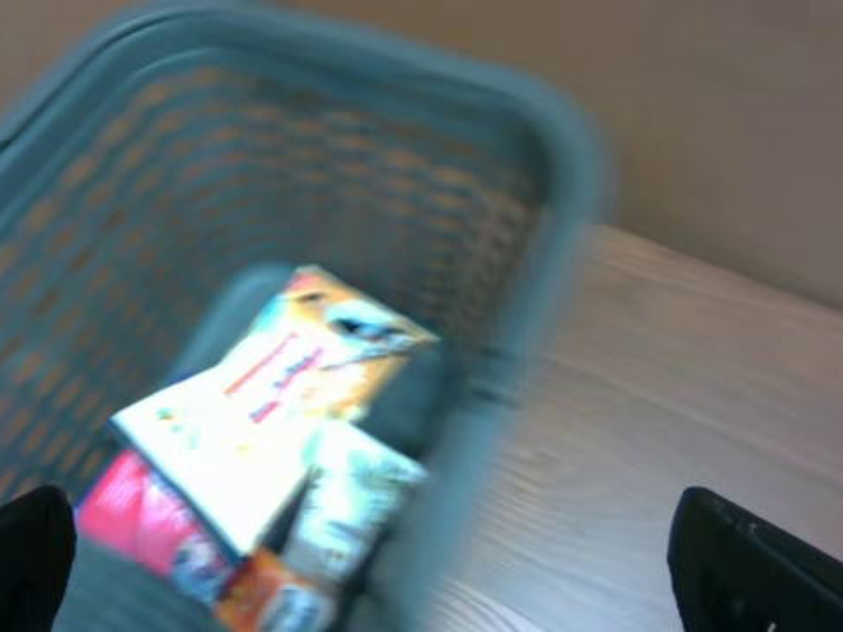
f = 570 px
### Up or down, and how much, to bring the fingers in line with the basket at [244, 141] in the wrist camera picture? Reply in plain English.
Go 6 millimeters up.

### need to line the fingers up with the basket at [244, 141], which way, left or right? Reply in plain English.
Pretty sure it's left.

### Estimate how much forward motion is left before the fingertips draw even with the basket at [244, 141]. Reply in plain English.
Close to 347 millimeters.

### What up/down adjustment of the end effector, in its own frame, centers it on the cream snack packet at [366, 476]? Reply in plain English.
The gripper should go 223 millimeters down.

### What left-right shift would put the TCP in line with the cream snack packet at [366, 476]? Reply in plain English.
Close to 3 millimeters to the right.

